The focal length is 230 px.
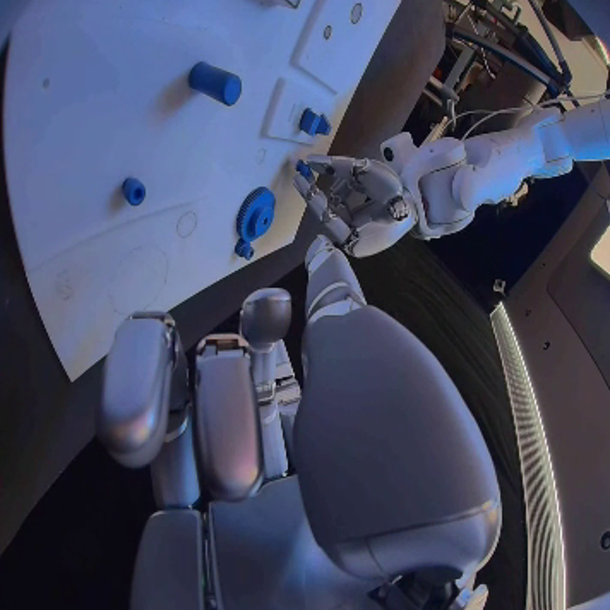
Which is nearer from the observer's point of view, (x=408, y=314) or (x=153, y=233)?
(x=153, y=233)

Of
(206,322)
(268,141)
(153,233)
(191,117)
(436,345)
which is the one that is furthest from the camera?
(436,345)

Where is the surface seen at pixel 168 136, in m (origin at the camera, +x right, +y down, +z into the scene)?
(-0.101, -0.101, 0.140)

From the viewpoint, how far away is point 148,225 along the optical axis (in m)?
0.17

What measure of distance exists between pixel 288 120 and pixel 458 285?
2979mm

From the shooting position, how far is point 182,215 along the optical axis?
7.74 inches

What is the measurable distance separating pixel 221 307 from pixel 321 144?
254 mm

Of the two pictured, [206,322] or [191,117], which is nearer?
[191,117]

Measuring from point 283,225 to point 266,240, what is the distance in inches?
1.61

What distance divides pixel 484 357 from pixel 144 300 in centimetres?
241.8

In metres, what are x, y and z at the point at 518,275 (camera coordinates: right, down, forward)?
(2.819, -0.412, 2.255)

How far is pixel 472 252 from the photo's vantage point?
2.41 m

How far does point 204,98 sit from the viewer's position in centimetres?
14.5

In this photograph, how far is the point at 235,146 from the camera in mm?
204

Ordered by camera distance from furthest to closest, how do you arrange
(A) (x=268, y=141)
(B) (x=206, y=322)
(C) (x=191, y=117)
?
(B) (x=206, y=322), (A) (x=268, y=141), (C) (x=191, y=117)

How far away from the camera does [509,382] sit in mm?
1783

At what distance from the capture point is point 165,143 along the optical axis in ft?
0.46

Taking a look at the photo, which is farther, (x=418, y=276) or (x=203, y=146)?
(x=418, y=276)

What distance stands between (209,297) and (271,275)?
6.54 inches

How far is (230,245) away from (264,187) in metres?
0.07

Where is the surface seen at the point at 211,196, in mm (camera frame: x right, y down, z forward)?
(-94, -89, 216)

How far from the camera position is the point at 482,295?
254.7cm

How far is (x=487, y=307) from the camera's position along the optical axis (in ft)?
8.48
